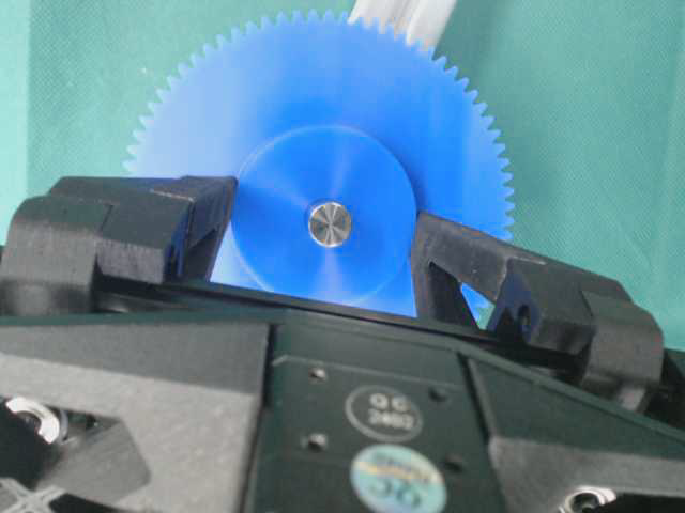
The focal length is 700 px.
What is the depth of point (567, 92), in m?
0.26
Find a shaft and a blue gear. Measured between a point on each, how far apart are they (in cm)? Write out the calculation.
Shaft: at (330, 224), depth ≈ 18.1 cm
Blue gear: at (322, 140), depth ≈ 17.8 cm
Gap in the image plane ≈ 2.1 cm
Depth gap = 18.1 − 17.8 = 0.3 cm
Straight-line distance = √(gap in the image plane² + depth gap²) = √(2.1² + 0.3²) = 2.1 cm
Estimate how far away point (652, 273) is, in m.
0.28
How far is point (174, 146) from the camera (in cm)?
18.0
